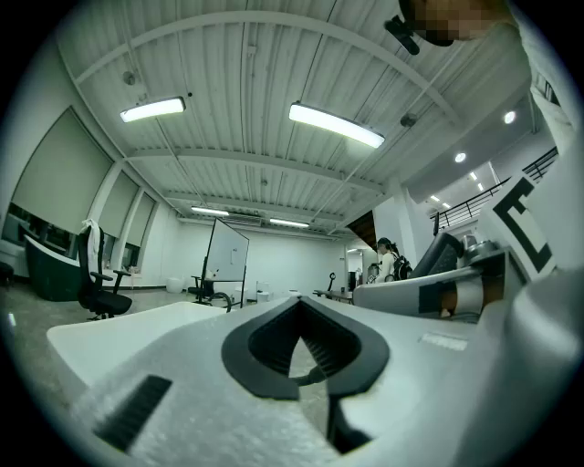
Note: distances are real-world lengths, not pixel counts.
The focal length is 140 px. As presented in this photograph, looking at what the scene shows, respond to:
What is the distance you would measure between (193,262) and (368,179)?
225.49 inches

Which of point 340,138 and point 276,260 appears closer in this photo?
point 340,138

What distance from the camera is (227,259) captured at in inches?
83.27

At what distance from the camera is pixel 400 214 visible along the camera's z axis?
7.166 feet

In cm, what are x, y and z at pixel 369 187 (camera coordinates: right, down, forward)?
(146.8, -87.2, 251.6)

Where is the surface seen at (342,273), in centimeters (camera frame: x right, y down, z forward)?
(187.9, 171.1, 526.1)

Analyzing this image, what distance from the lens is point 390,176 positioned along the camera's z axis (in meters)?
2.382

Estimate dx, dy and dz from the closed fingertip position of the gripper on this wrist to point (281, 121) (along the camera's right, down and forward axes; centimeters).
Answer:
(-20.4, -153.8, 147.4)

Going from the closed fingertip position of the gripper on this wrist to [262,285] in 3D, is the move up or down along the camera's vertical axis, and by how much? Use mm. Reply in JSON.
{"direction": "down", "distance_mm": 1800}

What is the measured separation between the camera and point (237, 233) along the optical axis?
246.2cm

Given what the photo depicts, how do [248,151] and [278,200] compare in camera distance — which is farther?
[278,200]

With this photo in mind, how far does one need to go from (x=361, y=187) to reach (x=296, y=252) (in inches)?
131.02

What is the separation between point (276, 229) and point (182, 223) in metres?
3.641

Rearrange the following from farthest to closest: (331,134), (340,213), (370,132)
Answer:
(340,213), (331,134), (370,132)

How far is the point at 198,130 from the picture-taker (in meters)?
1.592

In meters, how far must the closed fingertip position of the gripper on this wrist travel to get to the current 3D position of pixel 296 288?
5.022

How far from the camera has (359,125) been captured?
48.26 inches

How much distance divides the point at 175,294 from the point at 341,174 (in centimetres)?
543.5

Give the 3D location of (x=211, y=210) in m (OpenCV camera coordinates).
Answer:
(-2.444, -0.595, 3.601)

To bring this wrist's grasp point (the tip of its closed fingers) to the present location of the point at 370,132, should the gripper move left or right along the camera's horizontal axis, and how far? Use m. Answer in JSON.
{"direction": "right", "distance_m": 0.857}

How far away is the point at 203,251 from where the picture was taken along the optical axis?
4.320 metres

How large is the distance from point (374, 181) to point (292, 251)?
3.531 metres

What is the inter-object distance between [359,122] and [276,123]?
1150 mm

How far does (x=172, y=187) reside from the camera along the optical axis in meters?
2.973

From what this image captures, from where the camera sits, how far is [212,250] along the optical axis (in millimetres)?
1721

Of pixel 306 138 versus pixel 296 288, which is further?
pixel 296 288

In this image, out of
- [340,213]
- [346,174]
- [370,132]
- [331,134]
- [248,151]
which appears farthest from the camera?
[340,213]
